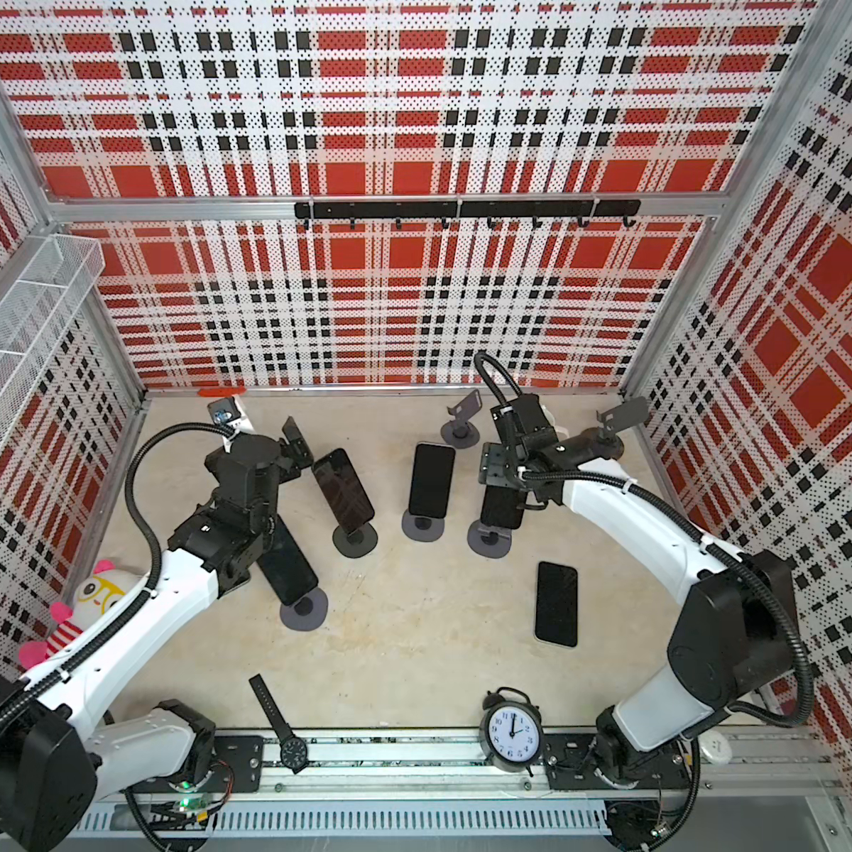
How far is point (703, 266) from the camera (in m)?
0.977
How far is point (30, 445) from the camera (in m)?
0.890
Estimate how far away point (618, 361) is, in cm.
121.2
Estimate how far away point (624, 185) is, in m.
0.894
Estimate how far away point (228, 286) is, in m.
1.066
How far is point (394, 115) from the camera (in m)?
0.816
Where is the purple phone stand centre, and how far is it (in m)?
(459, 433), 1.143 m
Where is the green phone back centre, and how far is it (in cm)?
(433, 463), 90.9 cm
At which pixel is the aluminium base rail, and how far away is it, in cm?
(255, 784), 73.0 cm
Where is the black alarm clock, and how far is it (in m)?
(510, 729), 0.753 m
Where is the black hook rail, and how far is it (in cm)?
(581, 209), 89.9 cm
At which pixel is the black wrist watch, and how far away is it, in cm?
(294, 750), 75.6 cm
